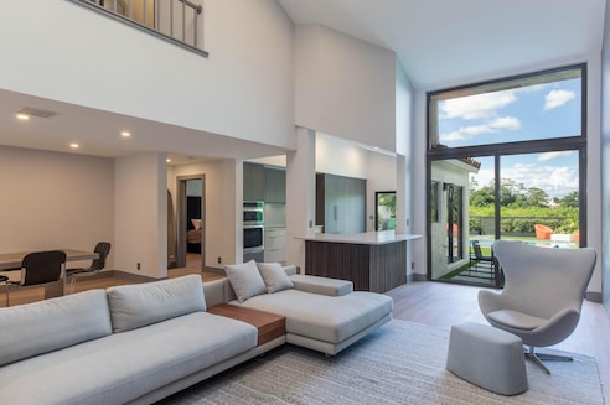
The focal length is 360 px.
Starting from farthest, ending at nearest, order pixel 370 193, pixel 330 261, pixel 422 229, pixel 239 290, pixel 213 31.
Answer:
pixel 370 193 > pixel 422 229 > pixel 330 261 > pixel 213 31 > pixel 239 290

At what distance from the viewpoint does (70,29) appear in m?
3.19

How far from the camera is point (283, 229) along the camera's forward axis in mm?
8419

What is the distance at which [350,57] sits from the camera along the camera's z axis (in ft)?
19.0

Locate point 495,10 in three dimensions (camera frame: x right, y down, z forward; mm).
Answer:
(2477, -2498, 4749)

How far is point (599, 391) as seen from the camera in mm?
2703

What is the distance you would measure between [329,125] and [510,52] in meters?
2.97

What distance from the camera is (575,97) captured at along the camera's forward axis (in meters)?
5.62

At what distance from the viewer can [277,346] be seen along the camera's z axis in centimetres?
321

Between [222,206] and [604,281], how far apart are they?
6.40 m

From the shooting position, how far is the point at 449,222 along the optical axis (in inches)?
273

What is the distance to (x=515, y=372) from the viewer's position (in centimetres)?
262

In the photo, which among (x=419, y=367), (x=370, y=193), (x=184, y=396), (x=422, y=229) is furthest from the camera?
(x=370, y=193)

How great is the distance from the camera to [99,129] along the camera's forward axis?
431 cm

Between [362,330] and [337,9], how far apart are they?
4.38m

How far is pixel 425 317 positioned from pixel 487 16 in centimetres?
407

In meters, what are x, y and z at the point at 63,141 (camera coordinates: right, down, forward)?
(-3.60, -0.90, 5.34)

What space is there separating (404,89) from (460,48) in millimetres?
1182

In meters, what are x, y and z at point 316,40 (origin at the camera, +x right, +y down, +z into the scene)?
(0.18, -2.51, 5.61)

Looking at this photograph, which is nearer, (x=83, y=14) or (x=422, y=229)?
(x=83, y=14)

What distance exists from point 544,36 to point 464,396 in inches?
200

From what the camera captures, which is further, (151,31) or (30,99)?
(151,31)

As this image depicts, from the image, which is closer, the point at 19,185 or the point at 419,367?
the point at 419,367
